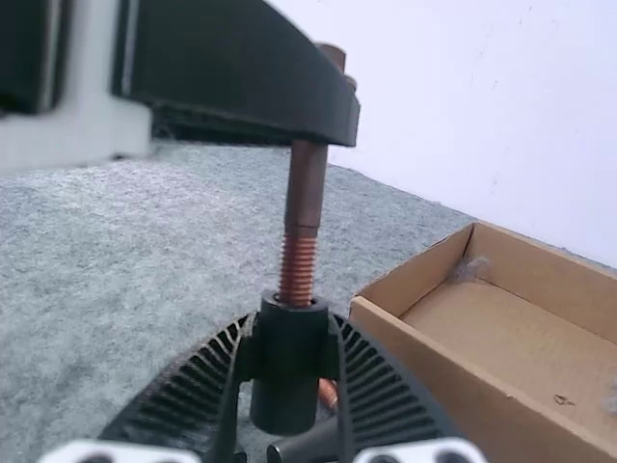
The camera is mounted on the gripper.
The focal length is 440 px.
Q1. Check if the point at (416, 33) is closer to camera than the black sleeve @ (285, 361).
A1. no

Q2. What depth would a depth sensor at the camera report for the point at (398, 315)? Reply in plain English.
A2. 25.6 cm, roughly.

Q3. distance from the point at (416, 33) to the black sleeve @ (285, 361)? Reply in plain English.
A3. Close to 35.4 cm.

Q4. how far away is the point at (60, 434) from the camera in this shot
Reply in plain English.
A4. I'd say 16.7 cm.

Q5. Okay, the point at (409, 296) versus the point at (78, 329): which one's closer to the camera? Reply in plain English.
A5. the point at (78, 329)

